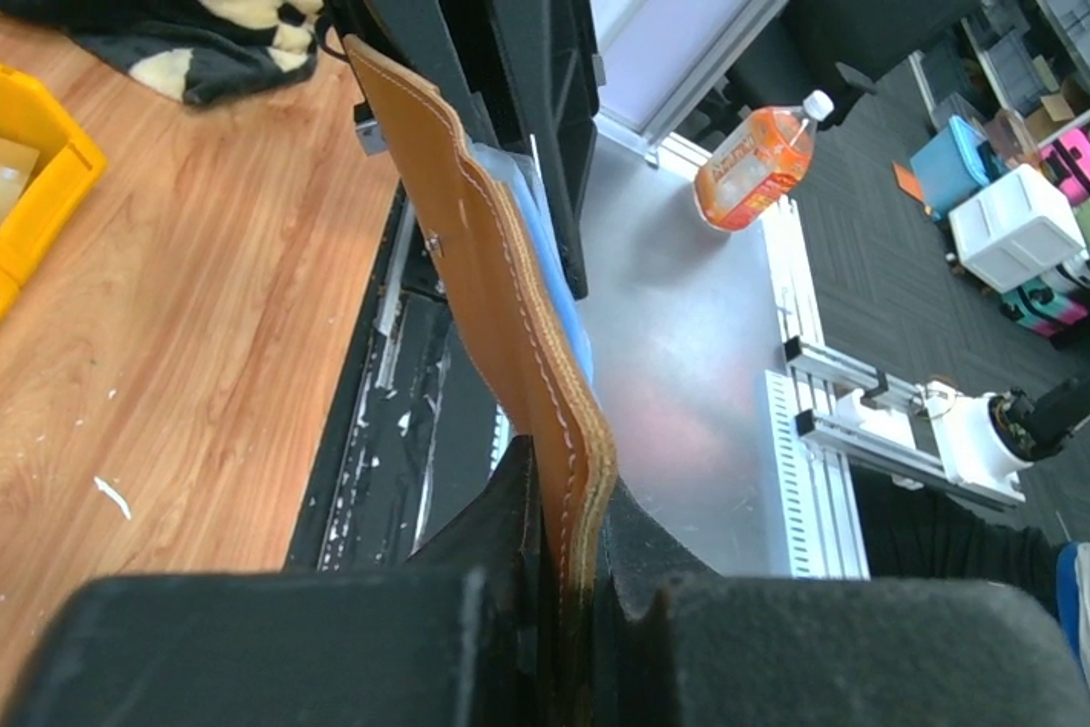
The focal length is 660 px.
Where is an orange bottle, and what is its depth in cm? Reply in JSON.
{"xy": [758, 167], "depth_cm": 81.9}
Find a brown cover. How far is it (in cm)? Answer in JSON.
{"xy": [468, 215], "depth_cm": 11.7}
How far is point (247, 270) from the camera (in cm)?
52.7
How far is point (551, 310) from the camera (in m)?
0.098
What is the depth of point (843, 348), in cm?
255.6
